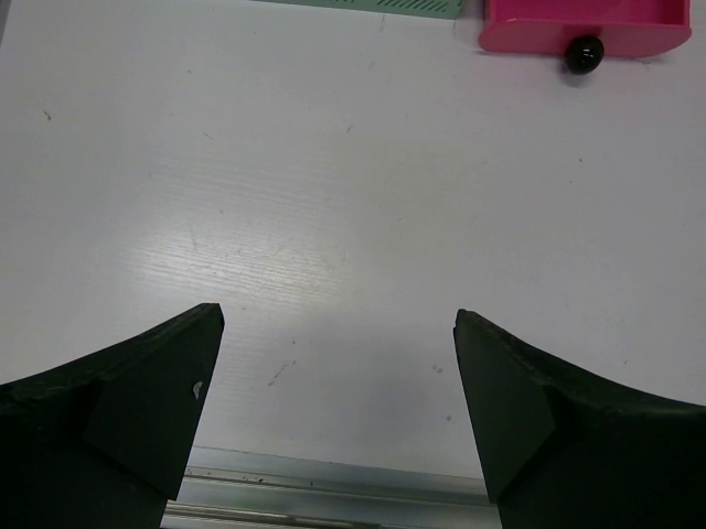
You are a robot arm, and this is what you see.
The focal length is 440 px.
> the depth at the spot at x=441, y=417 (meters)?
Around 0.347 m.
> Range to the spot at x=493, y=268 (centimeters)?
The depth is 36.2 cm.
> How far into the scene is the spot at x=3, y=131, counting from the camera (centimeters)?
I'd estimate 34.0 cm.
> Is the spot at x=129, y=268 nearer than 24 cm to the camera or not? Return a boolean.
false
